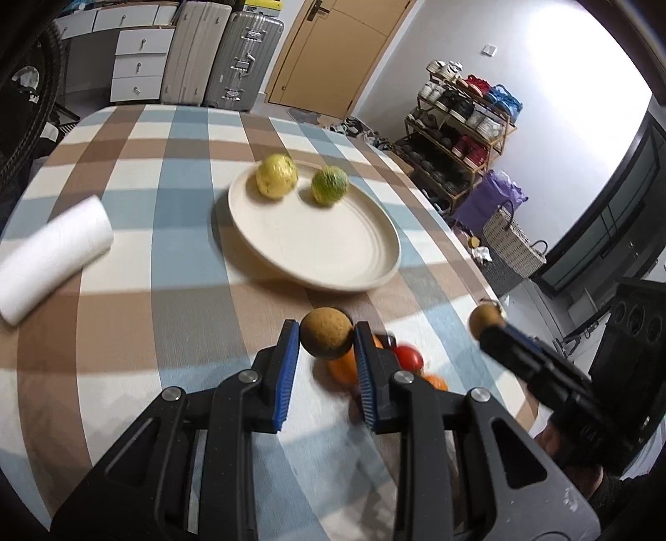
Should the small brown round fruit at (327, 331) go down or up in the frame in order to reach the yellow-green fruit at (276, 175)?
Up.
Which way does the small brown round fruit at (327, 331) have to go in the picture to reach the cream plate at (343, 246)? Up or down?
Up.
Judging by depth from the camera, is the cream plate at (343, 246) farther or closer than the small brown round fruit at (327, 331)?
Farther.
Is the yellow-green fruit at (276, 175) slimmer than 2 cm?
No.
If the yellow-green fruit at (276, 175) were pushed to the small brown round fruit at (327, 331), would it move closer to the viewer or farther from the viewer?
Closer.
